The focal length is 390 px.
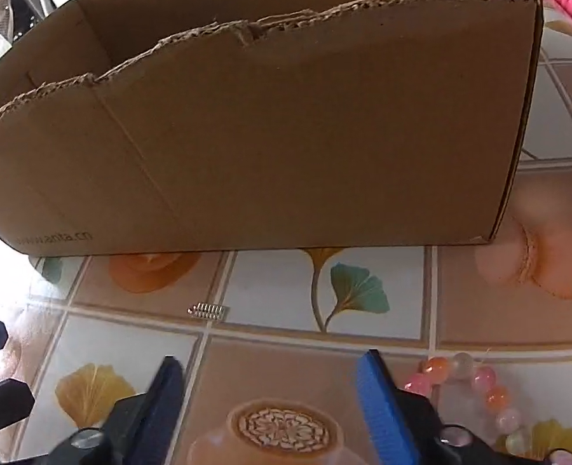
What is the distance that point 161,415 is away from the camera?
0.09 metres

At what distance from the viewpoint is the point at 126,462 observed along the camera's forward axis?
0.07 meters

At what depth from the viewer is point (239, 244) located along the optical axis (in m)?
0.19

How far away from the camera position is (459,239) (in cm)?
15.9

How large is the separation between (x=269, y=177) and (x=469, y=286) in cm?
9.3

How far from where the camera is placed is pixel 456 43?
0.09m

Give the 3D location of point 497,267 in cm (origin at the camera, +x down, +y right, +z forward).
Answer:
(1.3, 9.1, 15.1)

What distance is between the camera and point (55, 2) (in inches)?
53.20

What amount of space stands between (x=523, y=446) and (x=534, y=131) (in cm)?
16.6

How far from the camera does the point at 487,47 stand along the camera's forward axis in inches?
3.47

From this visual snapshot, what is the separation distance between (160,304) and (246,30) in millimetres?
136

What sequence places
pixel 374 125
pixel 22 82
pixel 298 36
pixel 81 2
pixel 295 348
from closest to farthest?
pixel 298 36, pixel 374 125, pixel 295 348, pixel 22 82, pixel 81 2

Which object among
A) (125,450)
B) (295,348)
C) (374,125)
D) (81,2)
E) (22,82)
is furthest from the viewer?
(81,2)

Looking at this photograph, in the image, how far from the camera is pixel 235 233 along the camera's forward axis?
0.18m

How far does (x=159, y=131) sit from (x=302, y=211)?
0.07 m

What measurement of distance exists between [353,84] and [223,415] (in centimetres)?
12.9

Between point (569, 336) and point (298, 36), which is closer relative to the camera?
point (298, 36)

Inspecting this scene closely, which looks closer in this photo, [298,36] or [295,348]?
[298,36]

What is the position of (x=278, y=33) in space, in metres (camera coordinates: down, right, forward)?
(-0.053, -0.001, 0.095)

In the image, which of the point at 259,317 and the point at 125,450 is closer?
the point at 125,450

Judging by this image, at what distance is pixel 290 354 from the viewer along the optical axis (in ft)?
0.50

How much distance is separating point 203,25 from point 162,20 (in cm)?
3.8

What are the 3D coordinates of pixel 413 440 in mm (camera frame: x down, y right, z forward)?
(44, 28, 73)
